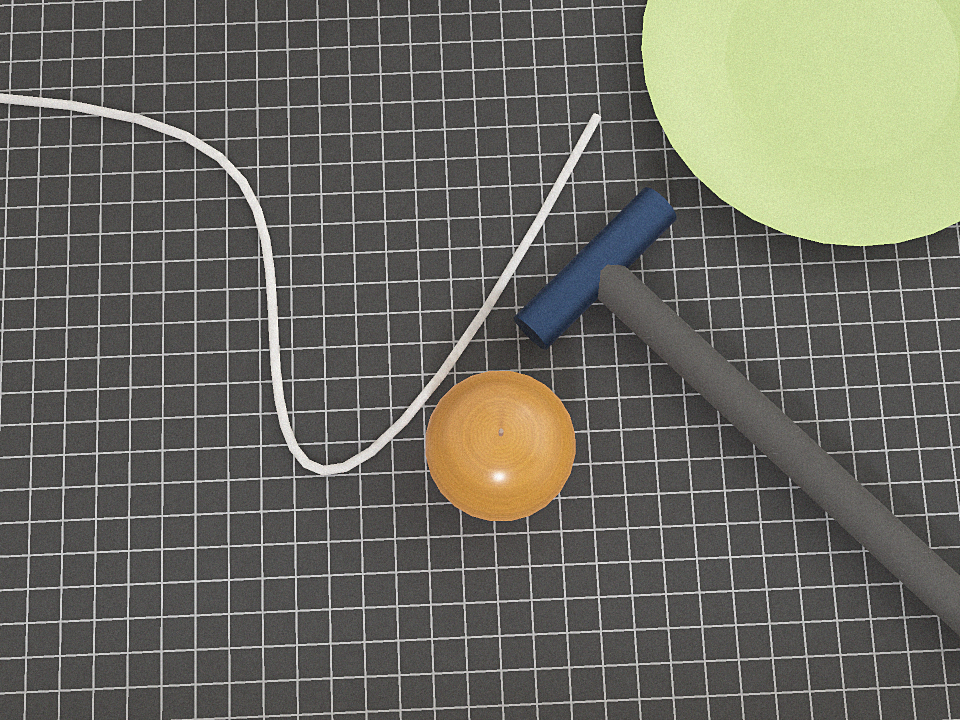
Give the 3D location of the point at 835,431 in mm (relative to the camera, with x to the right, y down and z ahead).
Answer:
(206, 41, 804)

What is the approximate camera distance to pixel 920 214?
0.816 m

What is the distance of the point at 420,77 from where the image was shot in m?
0.853

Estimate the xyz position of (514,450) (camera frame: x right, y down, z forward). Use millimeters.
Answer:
(18, 47, 727)

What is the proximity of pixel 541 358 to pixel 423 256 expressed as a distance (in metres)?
0.093

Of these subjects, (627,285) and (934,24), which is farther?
(934,24)

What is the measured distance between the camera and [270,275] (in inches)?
32.31

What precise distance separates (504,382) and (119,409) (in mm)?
233

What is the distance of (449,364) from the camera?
80.9 centimetres

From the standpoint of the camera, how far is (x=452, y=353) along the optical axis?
2.658ft

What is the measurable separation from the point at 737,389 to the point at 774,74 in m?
0.204

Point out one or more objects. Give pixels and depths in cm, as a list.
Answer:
- hammer [730, 393]: 78.4 cm

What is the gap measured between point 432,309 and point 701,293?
0.159 meters

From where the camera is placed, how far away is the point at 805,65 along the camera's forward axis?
2.787 feet

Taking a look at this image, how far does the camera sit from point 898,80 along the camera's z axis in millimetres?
847

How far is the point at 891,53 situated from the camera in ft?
2.791

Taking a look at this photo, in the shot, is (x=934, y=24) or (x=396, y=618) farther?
(x=934, y=24)

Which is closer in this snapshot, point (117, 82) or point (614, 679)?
point (614, 679)
